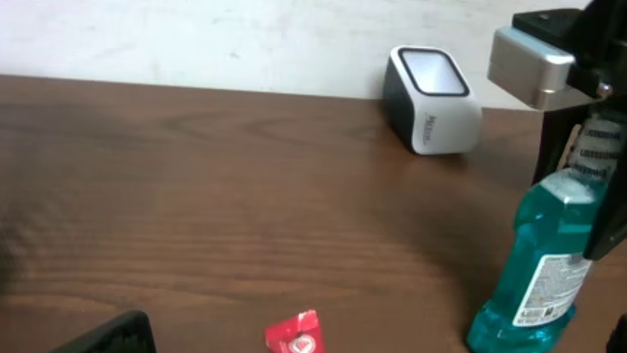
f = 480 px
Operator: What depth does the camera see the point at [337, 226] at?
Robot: 40.3 centimeters.
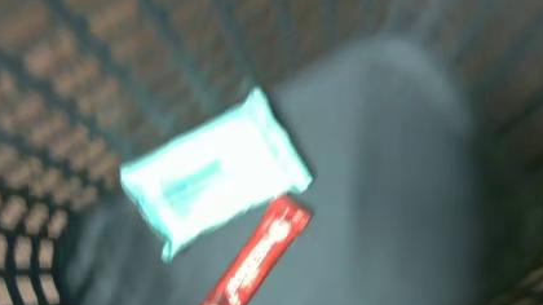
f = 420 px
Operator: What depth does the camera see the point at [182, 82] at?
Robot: 29.0 centimeters.
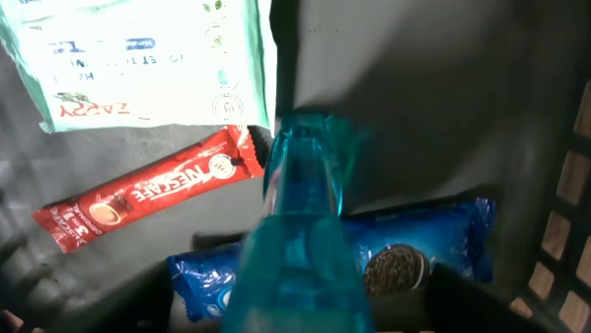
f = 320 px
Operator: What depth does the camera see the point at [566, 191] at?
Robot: 16.5 centimeters.
